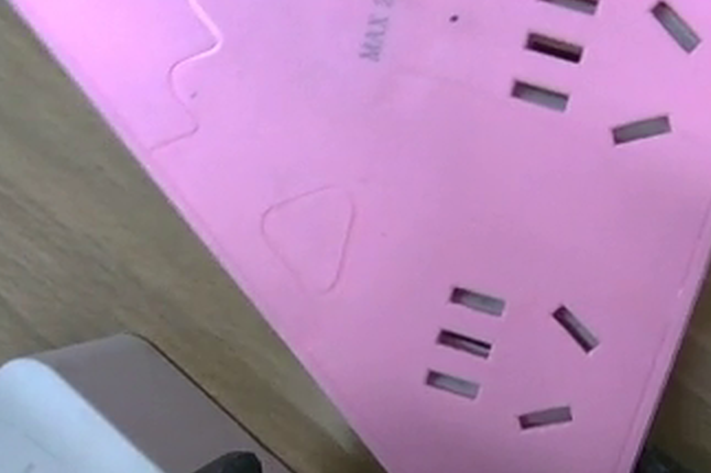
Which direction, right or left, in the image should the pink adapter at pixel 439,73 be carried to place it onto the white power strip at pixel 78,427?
left
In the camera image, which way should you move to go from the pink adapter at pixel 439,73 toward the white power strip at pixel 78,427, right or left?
left
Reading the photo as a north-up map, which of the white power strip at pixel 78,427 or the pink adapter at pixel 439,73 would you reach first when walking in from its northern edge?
the pink adapter
